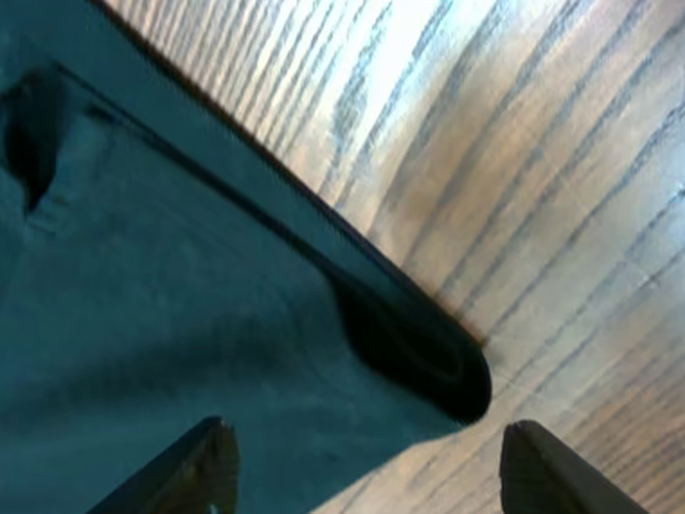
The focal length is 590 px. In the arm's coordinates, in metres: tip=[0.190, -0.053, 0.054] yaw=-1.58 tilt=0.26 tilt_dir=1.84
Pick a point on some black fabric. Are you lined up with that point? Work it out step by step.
Black fabric: pixel (117, 292)
Where the gripper would land: (430, 257)
Error right in the image ≈ -0.099 m
Error up in the image ≈ -0.029 m
Image right, in the arm's axes = (cos(yaw), sin(yaw)) = (cos(-1.58), sin(-1.58)) = (-0.009, -1.000)
Image up, in the arm's axes = (-sin(yaw), cos(yaw)) = (1.000, -0.009)
Move = error right · image right + error up · image up = -0.099 · (-0.009, -1.000) + (-0.029) · (1.000, -0.009) = (-0.028, 0.099) m
New position = tip + move = (0.190, -0.053) + (-0.028, 0.099) = (0.162, 0.046) m
Length of the move = √((-0.028)² + 0.099²) = 0.103 m
Lined up (within 0.02 m)? 0.103 ≥ 0.02, so no
